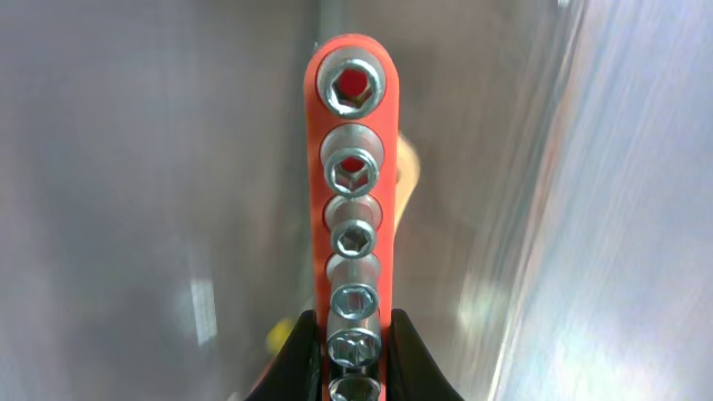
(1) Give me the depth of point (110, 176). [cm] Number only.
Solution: 17.1
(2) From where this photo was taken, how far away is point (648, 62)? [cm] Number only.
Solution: 13.6
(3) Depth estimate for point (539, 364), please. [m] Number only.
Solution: 0.186
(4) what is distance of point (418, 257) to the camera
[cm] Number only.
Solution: 17.1
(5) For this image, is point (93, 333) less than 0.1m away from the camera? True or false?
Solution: false
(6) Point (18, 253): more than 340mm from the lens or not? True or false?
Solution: false
